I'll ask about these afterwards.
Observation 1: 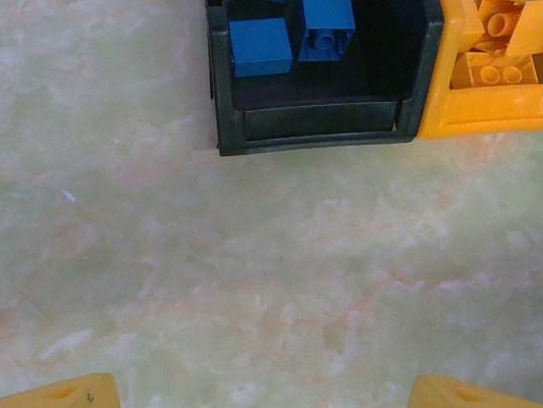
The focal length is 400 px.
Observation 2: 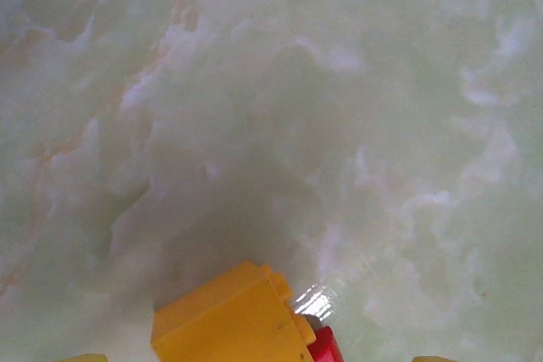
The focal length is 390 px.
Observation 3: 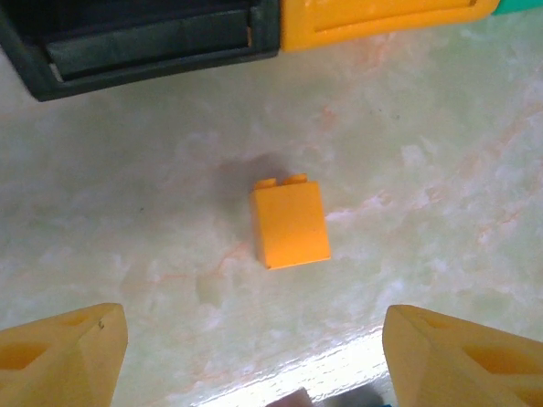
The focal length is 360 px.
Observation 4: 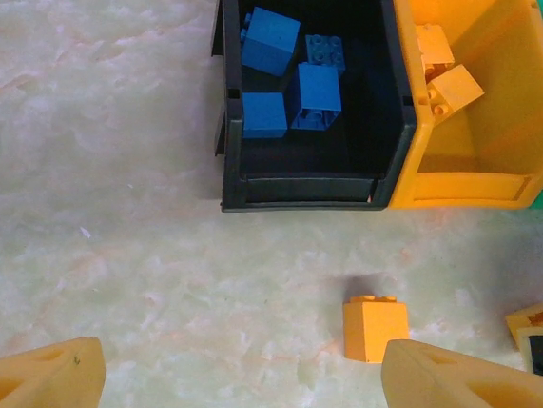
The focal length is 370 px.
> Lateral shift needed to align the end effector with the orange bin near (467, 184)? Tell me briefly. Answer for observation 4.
I'd say 0.163m right.
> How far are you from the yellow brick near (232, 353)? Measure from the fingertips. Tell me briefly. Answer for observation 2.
roughly 0.019m
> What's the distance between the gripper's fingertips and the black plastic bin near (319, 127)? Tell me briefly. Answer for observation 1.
Around 0.171m, I'd say.
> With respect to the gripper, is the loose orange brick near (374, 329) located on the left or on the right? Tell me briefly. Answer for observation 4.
Going by the photo, right.
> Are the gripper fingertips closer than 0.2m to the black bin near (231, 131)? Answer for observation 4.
yes
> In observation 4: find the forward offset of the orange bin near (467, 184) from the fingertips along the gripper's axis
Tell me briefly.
Roughly 0.183m ahead of the tips.
